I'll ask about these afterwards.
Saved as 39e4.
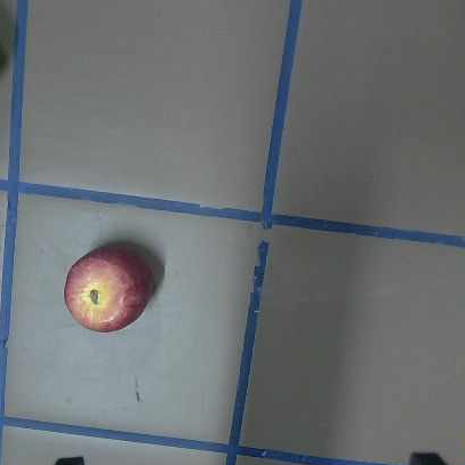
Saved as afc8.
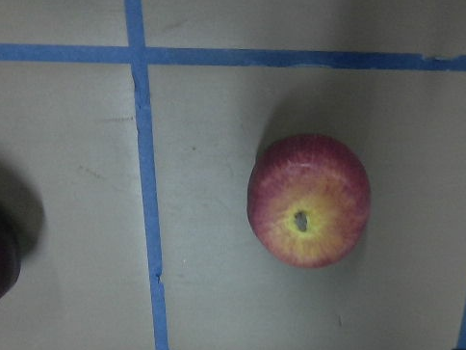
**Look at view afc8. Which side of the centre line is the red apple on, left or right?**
right

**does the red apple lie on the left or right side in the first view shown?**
left

